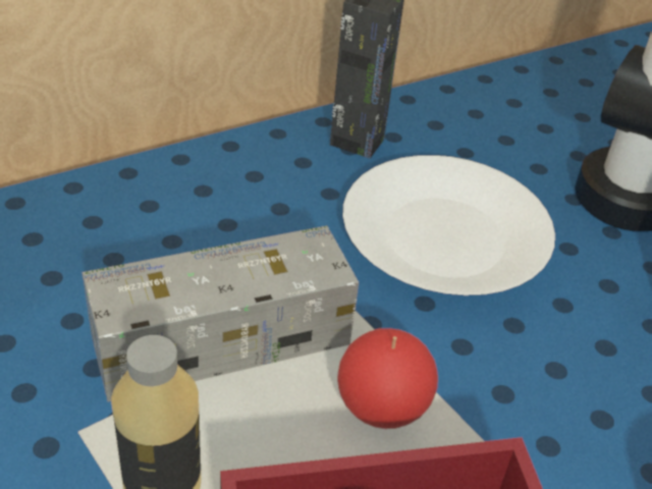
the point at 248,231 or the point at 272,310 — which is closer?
the point at 272,310

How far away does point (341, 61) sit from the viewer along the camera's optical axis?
2.910ft

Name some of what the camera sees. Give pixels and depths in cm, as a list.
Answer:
- plate (448, 225): 86.8 cm
- box (226, 305): 67.1 cm
- bottle (157, 419): 55.5 cm

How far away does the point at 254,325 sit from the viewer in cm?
69.0

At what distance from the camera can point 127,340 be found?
65.2 cm

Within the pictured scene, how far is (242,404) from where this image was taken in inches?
27.41

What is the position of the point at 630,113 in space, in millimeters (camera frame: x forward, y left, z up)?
(826, -278, 120)

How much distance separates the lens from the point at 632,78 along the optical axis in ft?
2.69

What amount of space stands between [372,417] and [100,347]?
0.20m

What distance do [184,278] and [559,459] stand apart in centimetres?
31.5

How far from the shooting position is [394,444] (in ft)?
2.23

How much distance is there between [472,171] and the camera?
90.8cm

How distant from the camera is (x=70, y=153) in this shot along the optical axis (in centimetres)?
93.2

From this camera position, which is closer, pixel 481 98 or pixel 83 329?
pixel 83 329

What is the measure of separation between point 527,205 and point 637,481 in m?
0.30

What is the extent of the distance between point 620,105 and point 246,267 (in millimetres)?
383

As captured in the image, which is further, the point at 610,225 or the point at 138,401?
the point at 610,225

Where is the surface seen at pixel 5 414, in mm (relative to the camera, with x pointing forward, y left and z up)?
(675, 239, -127)
